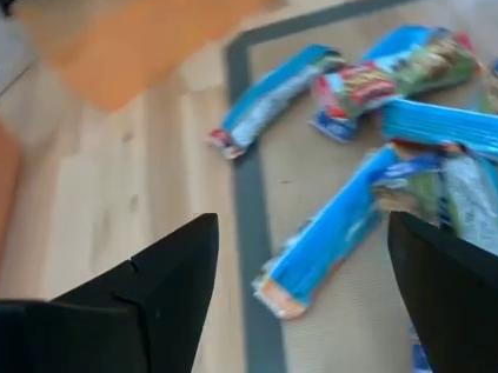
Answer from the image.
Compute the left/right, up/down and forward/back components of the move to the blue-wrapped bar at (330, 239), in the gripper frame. Right: 2.6 centimetres, down: 7.0 centimetres and forward: 11.2 centimetres.
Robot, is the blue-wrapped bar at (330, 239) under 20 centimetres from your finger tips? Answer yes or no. Yes.
